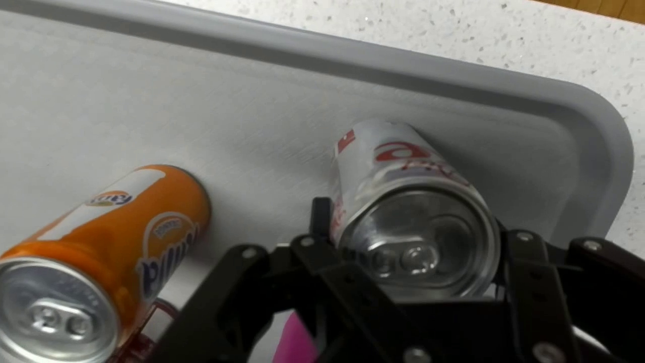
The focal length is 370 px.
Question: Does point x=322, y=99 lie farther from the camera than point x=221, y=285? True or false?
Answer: True

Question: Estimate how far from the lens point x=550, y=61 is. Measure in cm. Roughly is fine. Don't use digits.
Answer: Twenty centimetres

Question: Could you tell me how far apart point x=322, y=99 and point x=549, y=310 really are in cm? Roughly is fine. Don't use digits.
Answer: Sixteen centimetres

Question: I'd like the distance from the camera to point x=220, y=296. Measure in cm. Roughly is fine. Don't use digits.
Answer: Ten centimetres

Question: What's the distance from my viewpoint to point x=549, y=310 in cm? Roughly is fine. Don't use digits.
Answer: Eight centimetres

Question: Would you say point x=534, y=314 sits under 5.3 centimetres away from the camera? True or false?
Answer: False

